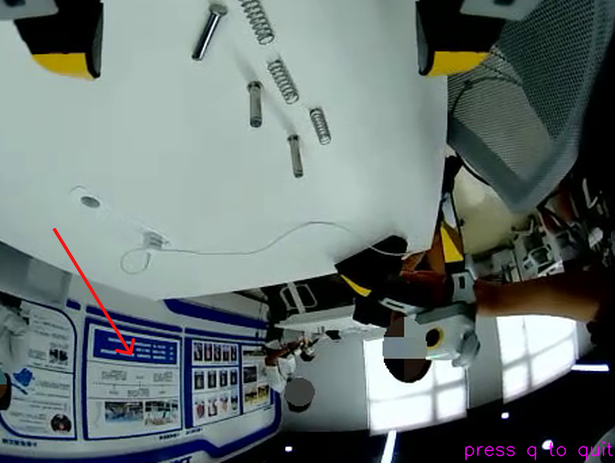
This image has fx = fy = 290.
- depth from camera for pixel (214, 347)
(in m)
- 3.19 m
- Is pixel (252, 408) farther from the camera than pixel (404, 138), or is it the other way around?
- pixel (252, 408)
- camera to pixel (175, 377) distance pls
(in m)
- 2.43 m
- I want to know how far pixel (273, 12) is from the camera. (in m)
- 0.19 m
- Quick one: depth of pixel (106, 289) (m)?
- 1.96 m
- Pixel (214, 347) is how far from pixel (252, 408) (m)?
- 1.29 m
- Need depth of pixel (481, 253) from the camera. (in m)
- 4.27 m
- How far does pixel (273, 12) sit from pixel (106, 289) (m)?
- 2.53 m
